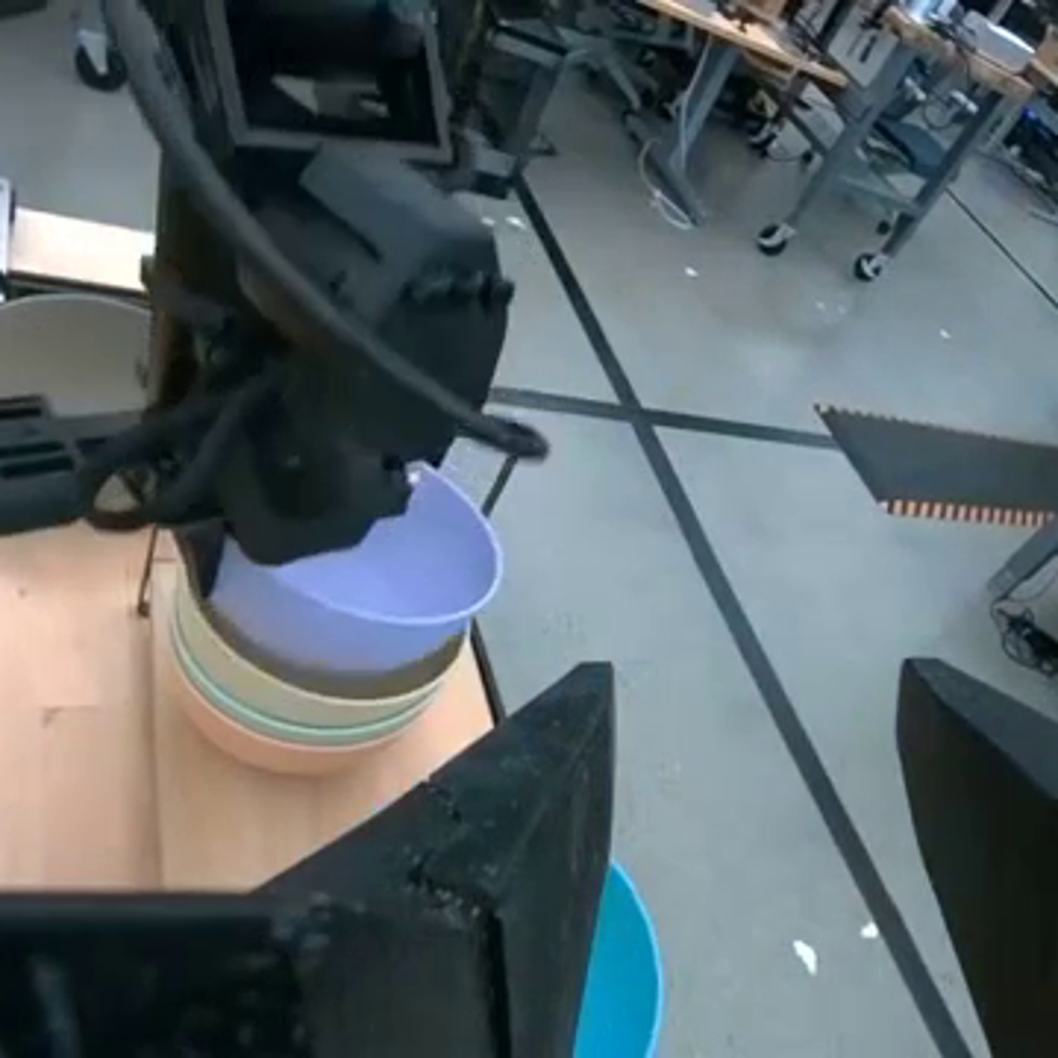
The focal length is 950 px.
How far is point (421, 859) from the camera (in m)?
0.06
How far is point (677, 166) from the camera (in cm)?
380.6
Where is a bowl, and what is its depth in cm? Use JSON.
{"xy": [348, 612], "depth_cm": 43.6}
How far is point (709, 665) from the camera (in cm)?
209.5
